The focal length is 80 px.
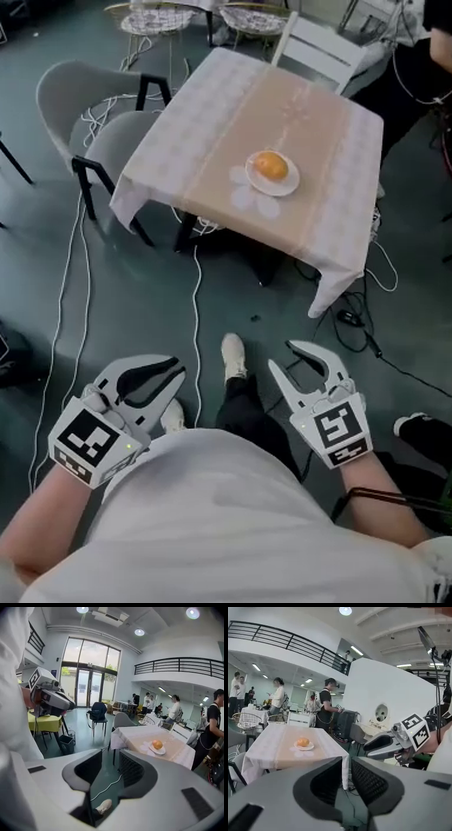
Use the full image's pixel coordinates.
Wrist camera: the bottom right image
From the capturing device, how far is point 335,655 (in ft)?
11.933

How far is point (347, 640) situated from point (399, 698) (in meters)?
4.503

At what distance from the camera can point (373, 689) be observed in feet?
9.297

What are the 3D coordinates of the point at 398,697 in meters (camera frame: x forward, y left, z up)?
(2.133, -1.753, 0.654)

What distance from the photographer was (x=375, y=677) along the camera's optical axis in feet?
9.275

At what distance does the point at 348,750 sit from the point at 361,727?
82.5cm

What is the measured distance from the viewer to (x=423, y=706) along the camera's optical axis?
5.153 ft

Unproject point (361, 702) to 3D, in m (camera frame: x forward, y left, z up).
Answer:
(3.214, -0.857, 0.666)

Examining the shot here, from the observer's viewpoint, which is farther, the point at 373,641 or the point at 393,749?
the point at 373,641

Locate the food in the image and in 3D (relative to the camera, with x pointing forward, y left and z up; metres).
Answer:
(302, 741), at (0.600, 0.280, -0.171)

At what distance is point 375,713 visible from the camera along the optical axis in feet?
8.769

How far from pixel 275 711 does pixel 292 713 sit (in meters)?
1.077

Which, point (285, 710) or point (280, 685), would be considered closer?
point (280, 685)

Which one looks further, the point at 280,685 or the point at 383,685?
the point at 383,685

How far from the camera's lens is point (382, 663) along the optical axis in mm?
2589

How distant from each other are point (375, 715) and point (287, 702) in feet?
8.899

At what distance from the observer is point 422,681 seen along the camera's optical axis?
1.563 meters

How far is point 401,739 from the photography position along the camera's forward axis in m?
0.198
